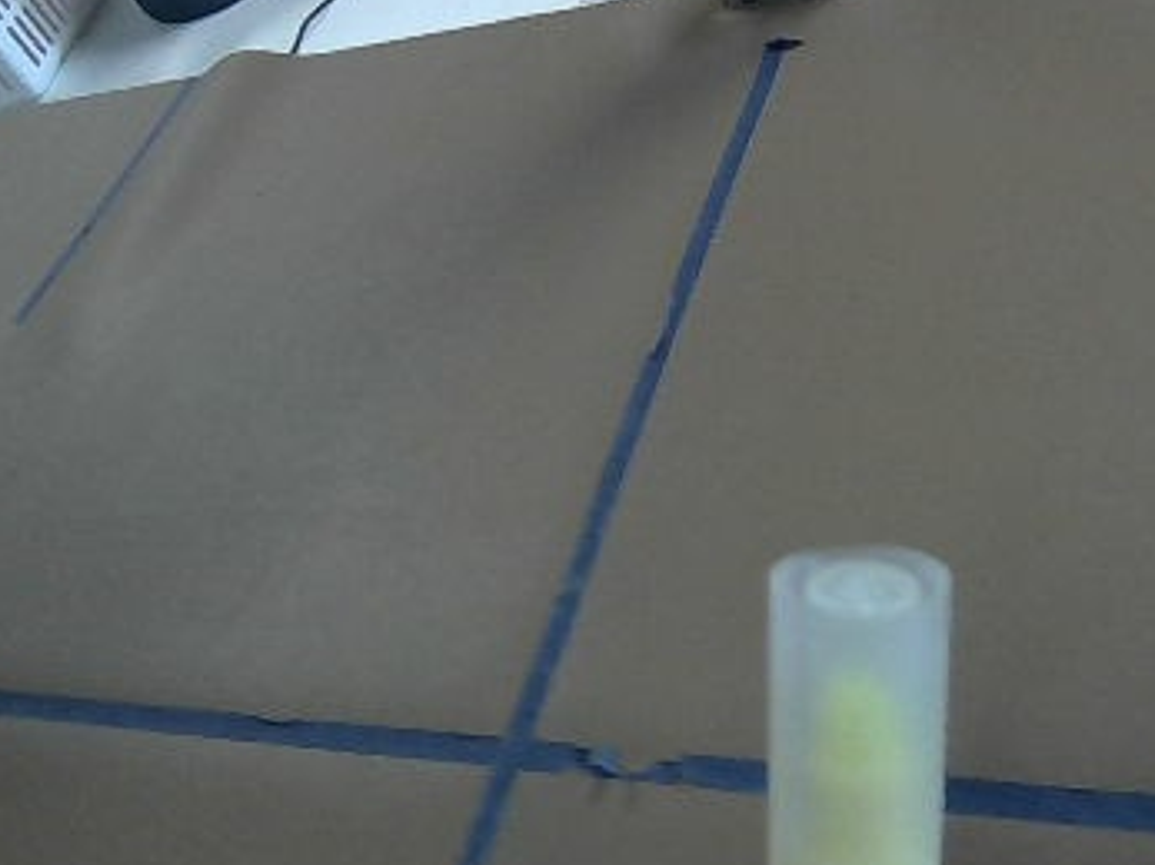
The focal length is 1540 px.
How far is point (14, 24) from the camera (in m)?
1.213
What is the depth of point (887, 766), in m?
0.132
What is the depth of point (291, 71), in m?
0.864
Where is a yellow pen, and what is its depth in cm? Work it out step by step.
Pixel: (860, 620)
Edges: (770, 838), (940, 838)
Size in the image = 940 - 770 = 170 px
Actual size ≈ 1.5 cm
Distance = focal length × actual size / size in the image = 1540 × 1.5 / 170 = 13.6 cm
